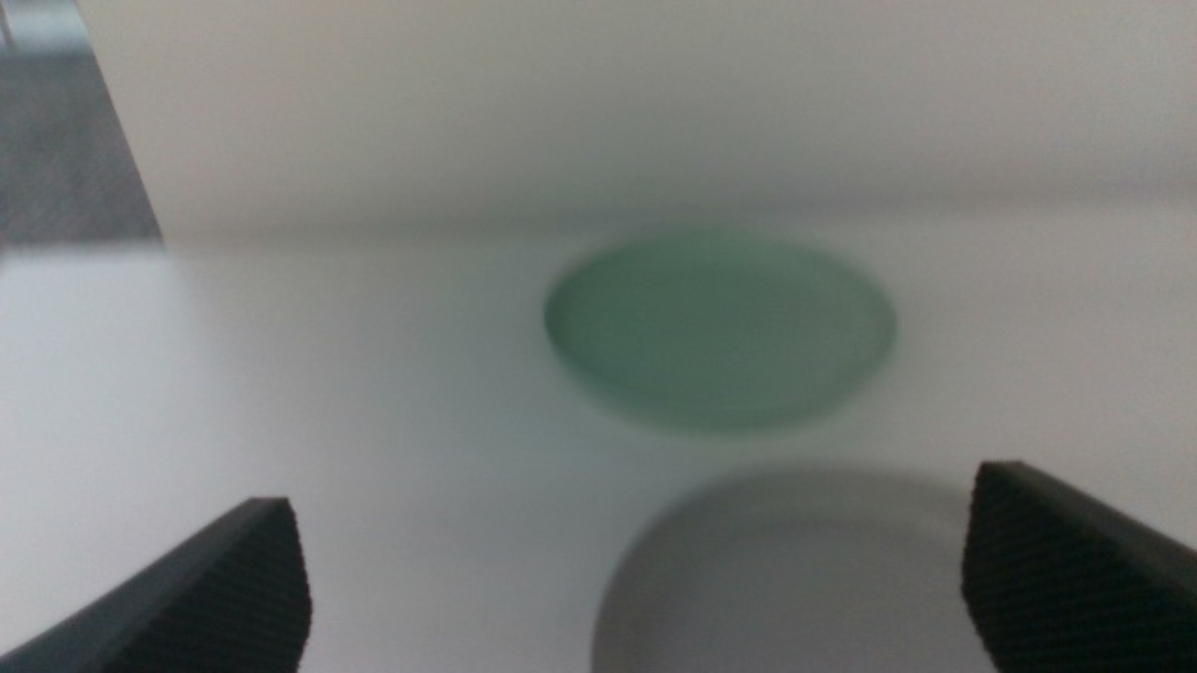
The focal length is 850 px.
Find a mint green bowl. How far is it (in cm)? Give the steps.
Pixel: (721, 331)
Edges: (547, 329), (896, 329)
Size in the image = 896 − 547 = 349 px
Real size ≈ 18.6 cm
Distance = focal length × real size / size in the image = 850 × 18.6 / 349 = 45.3 cm
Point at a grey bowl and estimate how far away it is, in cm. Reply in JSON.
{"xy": [786, 580], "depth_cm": 32.3}
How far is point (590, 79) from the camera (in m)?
0.561
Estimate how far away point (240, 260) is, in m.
0.528
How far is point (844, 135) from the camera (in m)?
0.595
